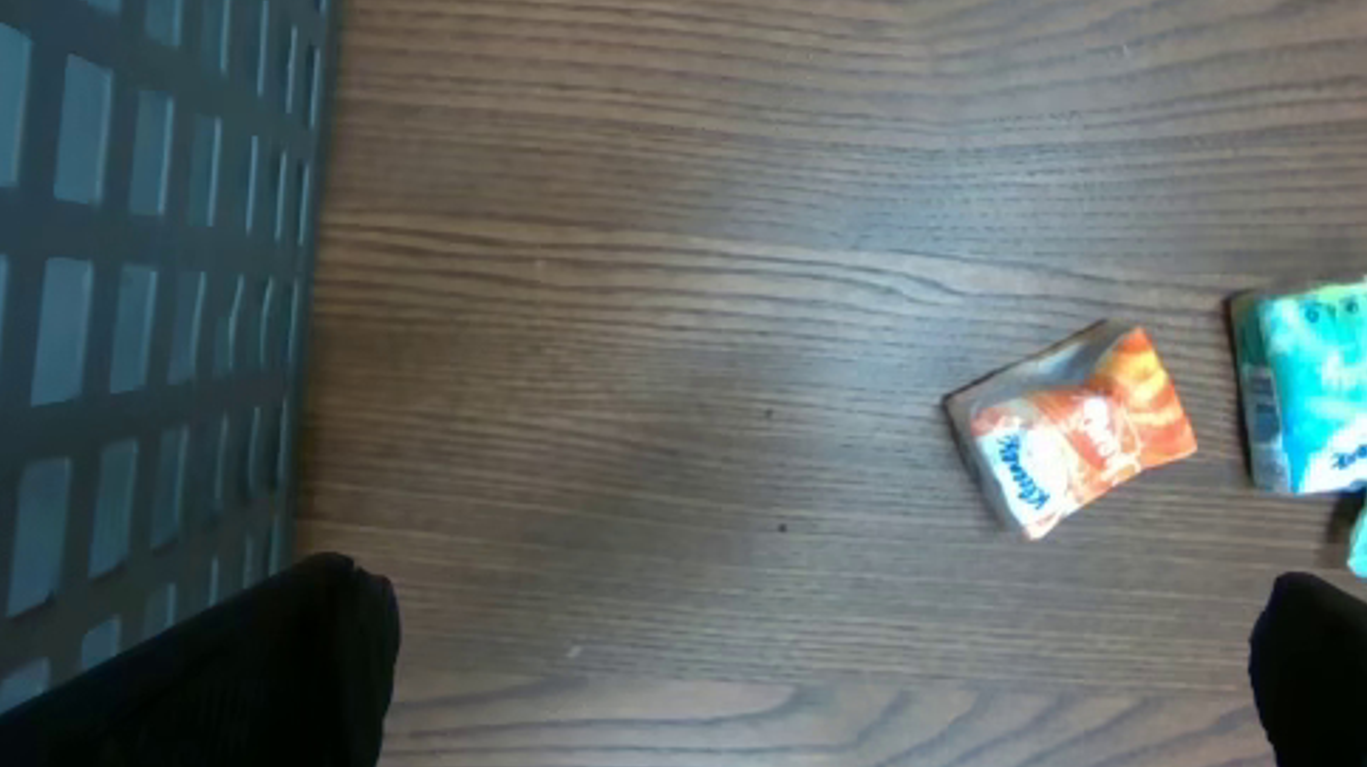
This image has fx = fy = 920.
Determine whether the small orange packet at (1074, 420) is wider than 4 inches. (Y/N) N
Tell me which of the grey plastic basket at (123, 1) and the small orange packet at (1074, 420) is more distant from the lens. the small orange packet
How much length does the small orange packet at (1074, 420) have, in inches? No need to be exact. roughly 3 inches
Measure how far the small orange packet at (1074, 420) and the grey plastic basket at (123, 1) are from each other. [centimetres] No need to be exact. roughly 28 centimetres
